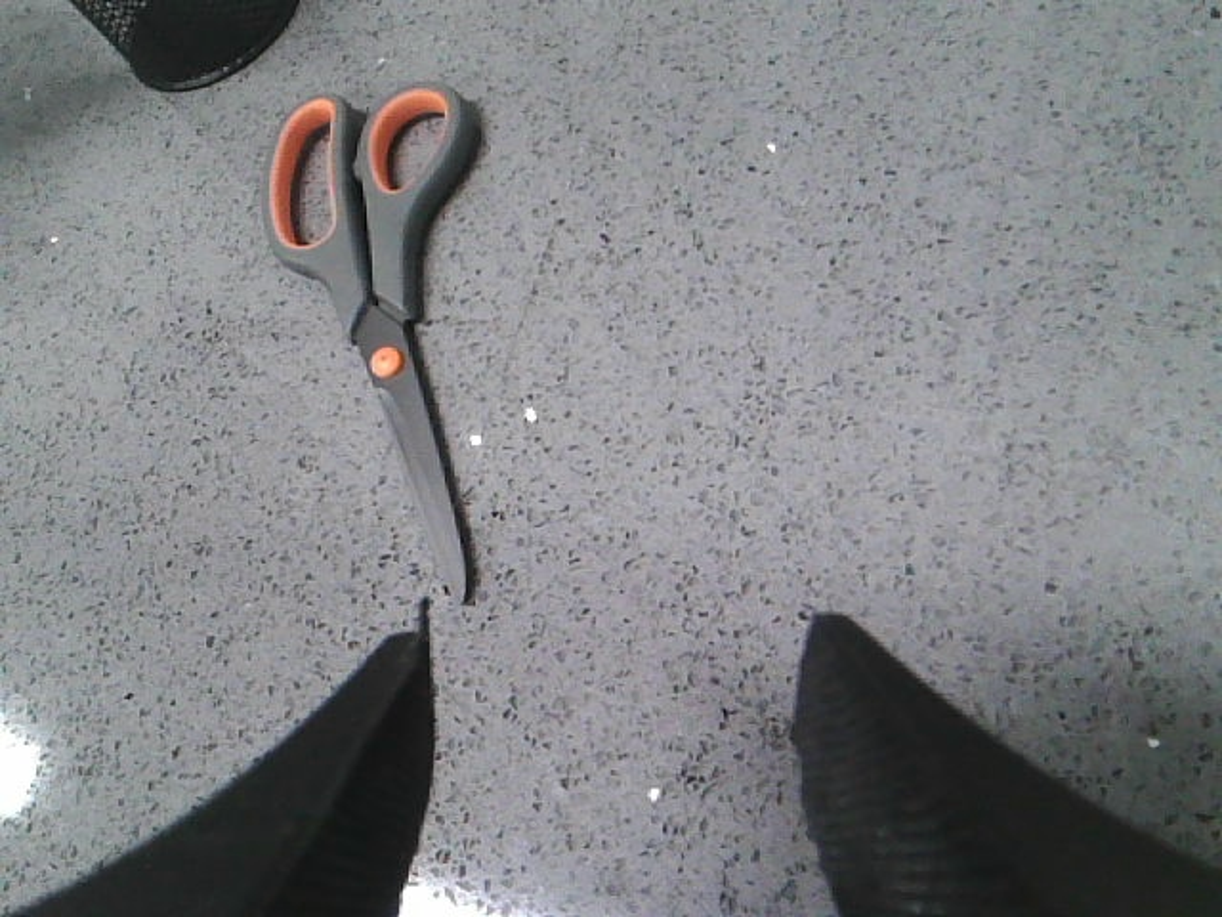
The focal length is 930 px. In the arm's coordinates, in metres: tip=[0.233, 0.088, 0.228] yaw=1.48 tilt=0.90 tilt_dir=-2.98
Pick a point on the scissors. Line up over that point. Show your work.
Scissors: pixel (371, 249)
Going straight down, the gripper lands at: (777, 803)
Gap right in the picture ≈ -0.110 m
Gap up in the picture ≈ 0.174 m
Picture right, in the arm's axes = (cos(yaw), sin(yaw)) = (cos(1.48), sin(1.48)) = (0.091, 0.996)
Picture up, in the arm's axes = (-sin(yaw), cos(yaw)) = (-0.996, 0.091)
Move = gap right × picture right + gap up × picture up = -0.110 × (0.091, 0.996) + 0.174 × (-0.996, 0.091) = (-0.183, -0.094) m
Target = tip + move = (0.233, 0.088) + (-0.183, -0.094) = (0.050, -0.006) m
Length of the move = √((-0.183)² + (-0.094)²) = 0.206 m
Lined up before moving (within 0.02 m)? 0.206 ≥ 0.02, so no
